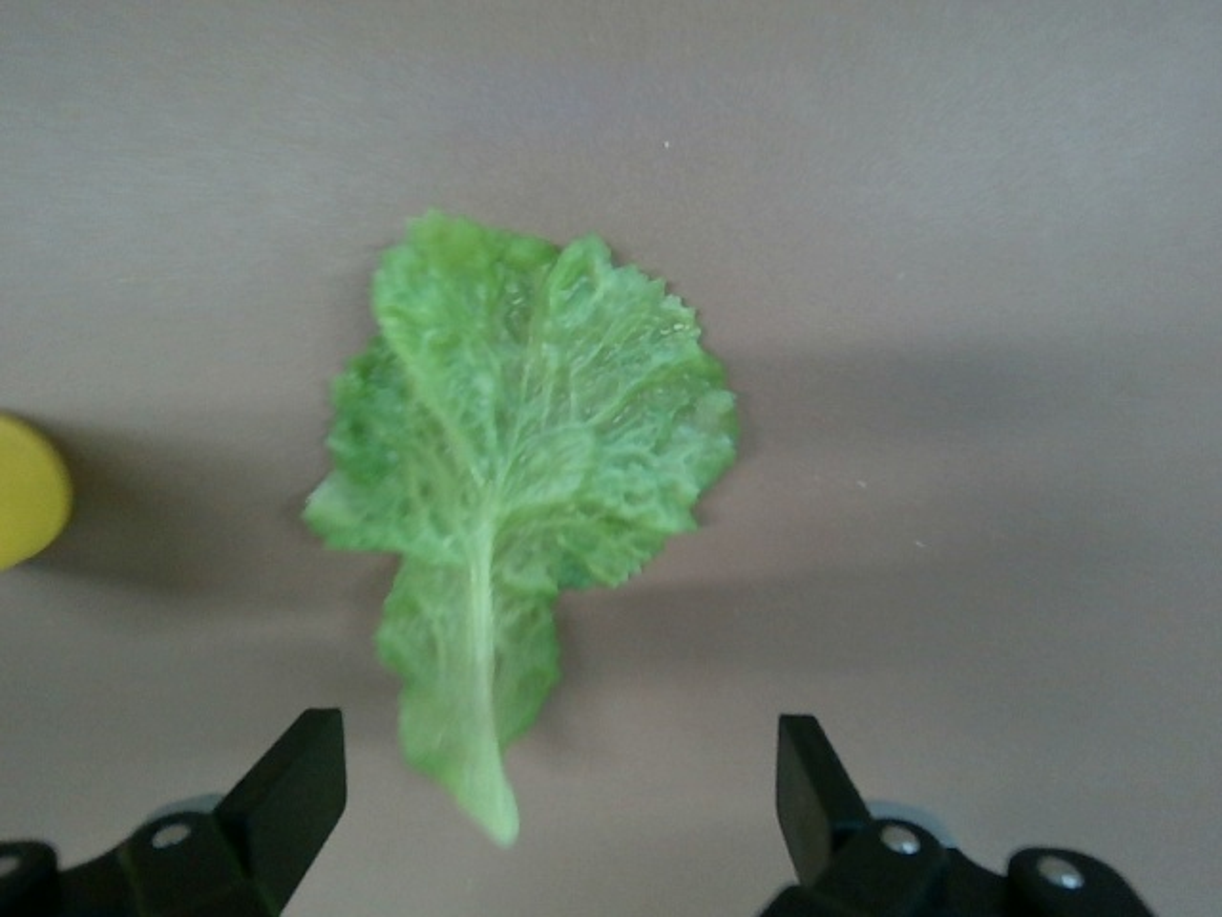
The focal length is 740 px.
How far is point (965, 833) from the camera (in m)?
0.267
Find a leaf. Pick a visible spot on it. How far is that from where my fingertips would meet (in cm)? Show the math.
Where the fingertips would meet: pixel (567, 731), depth ≈ 16.4 cm
Leaf: pixel (516, 575), depth ≈ 21.8 cm
Ahead = object depth - fingertip depth = 21.8 - 16.4 = 5.4 cm
Right of the fingertips ≈ -1.8 cm
Down from the fingertips ≈ -2.6 cm
Distance = √(ahead² + right² + down²) = √(5.4² + (-1.8)² + (-2.6)²) = 6.3 cm
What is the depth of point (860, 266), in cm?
21.7
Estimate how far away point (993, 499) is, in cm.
23.6
